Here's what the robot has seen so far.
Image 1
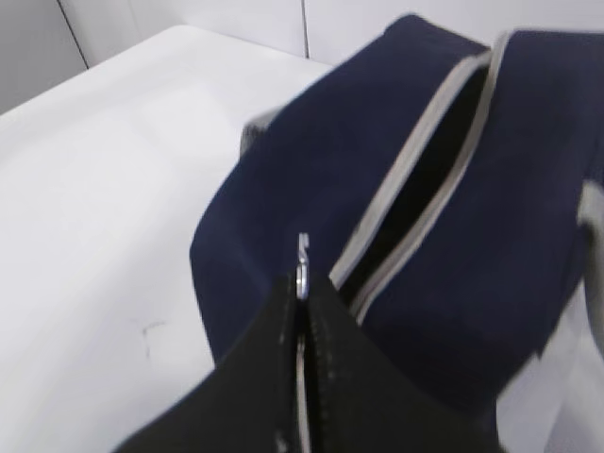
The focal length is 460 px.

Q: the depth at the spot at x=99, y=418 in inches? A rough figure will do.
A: Approx. 13 inches
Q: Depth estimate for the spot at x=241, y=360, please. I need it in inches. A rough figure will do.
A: Approx. 3 inches
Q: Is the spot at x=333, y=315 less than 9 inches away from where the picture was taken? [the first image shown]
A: Yes
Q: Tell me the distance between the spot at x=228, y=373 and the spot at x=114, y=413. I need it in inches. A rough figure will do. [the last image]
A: Approx. 12 inches
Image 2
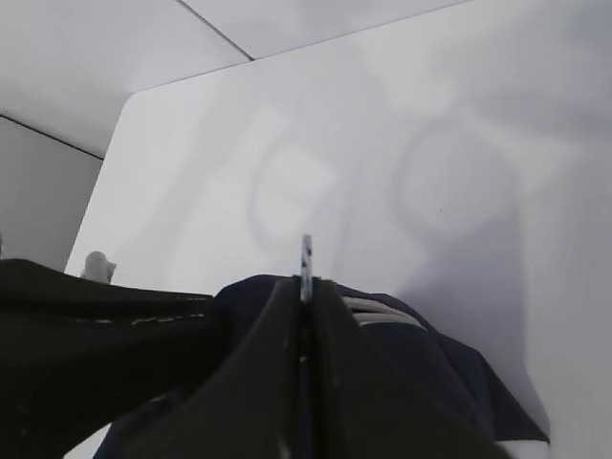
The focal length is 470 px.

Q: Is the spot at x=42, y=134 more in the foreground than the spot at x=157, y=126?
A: No
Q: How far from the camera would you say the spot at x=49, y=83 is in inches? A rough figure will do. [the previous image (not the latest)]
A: Approx. 42 inches
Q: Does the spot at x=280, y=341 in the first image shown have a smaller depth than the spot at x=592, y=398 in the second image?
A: Yes
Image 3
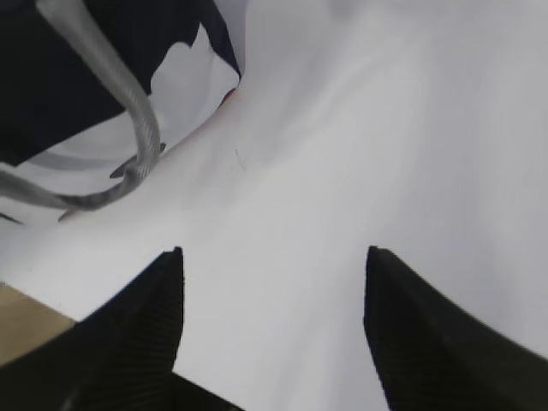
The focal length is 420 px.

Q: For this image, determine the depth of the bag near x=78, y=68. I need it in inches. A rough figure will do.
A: Approx. 9 inches
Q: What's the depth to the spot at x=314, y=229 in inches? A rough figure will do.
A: Approx. 15 inches
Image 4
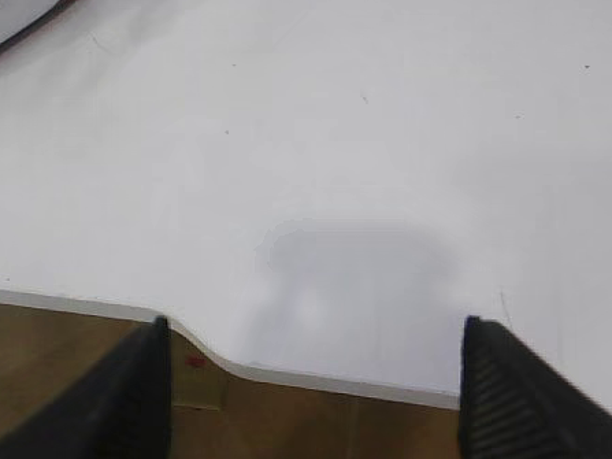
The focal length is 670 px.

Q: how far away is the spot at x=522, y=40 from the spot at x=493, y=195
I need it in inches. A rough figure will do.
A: Approx. 6 inches
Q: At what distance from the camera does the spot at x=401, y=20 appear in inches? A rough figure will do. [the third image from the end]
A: Approx. 17 inches
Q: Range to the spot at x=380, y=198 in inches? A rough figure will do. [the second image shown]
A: Approx. 15 inches
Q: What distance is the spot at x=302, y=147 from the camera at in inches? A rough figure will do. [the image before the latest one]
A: Approx. 16 inches
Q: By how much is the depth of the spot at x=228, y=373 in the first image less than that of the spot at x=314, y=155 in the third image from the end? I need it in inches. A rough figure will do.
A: 15 inches
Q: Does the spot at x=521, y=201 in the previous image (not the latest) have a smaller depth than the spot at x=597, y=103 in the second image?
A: No
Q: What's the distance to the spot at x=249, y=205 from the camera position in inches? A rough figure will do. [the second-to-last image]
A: Approx. 16 inches
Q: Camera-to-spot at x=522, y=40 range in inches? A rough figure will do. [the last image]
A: Approx. 18 inches
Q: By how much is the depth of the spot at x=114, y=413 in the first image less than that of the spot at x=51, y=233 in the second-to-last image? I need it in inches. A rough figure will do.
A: 3 inches
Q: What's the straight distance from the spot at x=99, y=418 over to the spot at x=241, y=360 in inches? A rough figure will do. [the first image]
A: Approx. 12 inches
